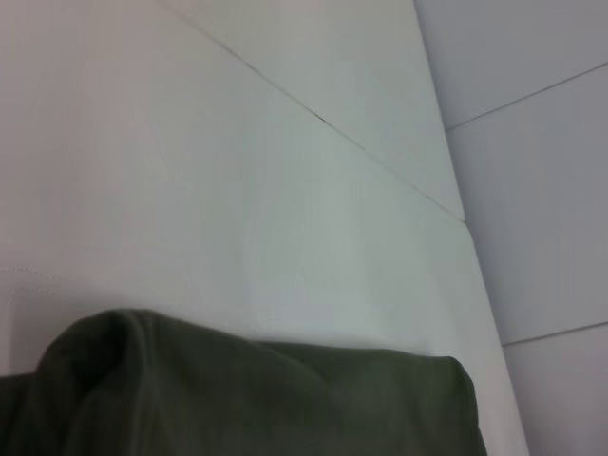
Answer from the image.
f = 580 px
distance the white wall seen at (532, 171) and the spot at (53, 45)
Measure in inches. Number only. -> 31.6
which is deeper the white wall seen at (532, 171) or the spot at (233, 113) -> white wall seen at (532, 171)
What's the depth of the spot at (53, 45) in this frame? Measure in inches. Number only. -> 12.0
The spot at (82, 285) is how far from the camera? Measure in inches. Number only. -> 10.8
